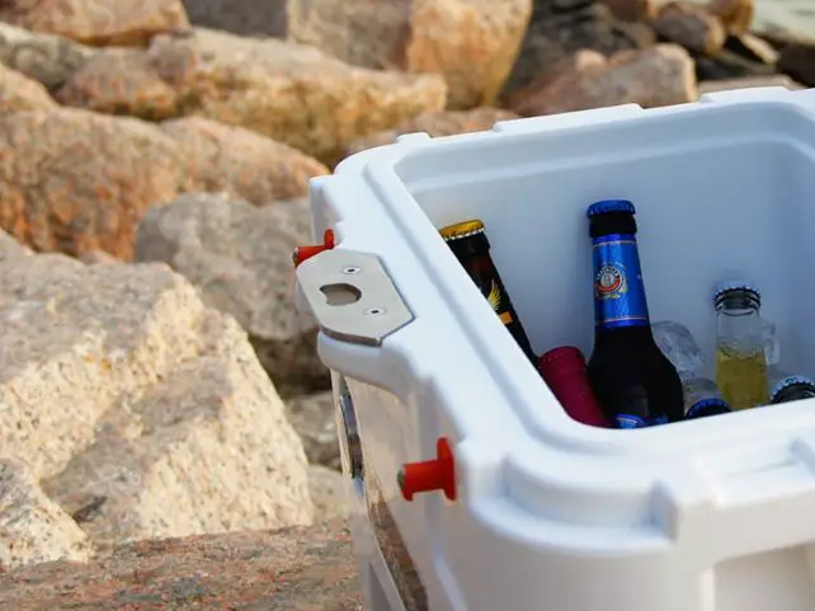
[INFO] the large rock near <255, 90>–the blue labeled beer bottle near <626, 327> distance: 2.41 meters
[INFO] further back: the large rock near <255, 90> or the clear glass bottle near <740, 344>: The large rock
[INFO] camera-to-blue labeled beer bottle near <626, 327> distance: 1.81 meters
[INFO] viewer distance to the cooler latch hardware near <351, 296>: 1.55 meters
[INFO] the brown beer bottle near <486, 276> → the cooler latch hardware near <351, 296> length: 0.24 meters
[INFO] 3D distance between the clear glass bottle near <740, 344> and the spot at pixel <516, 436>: 0.49 meters
